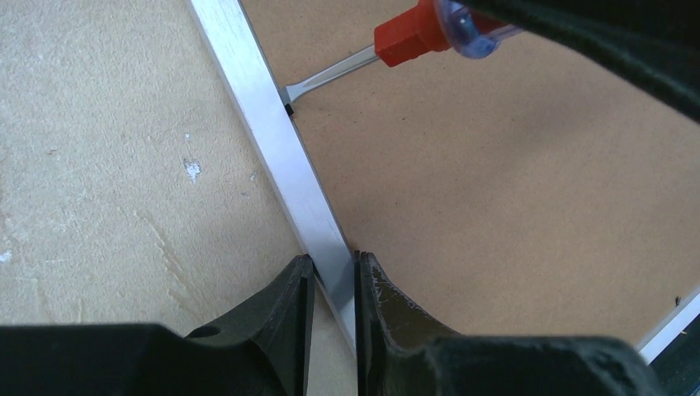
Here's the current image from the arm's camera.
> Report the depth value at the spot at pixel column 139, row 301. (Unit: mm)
131 millimeters
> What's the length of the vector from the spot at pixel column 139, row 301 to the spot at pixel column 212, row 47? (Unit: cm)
9.8 centimeters
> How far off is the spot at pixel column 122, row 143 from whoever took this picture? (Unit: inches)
4.9 inches
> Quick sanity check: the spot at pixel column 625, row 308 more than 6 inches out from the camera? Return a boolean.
true
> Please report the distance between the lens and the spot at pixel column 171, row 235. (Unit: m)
0.134 meters
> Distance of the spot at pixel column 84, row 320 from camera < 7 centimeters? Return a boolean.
false
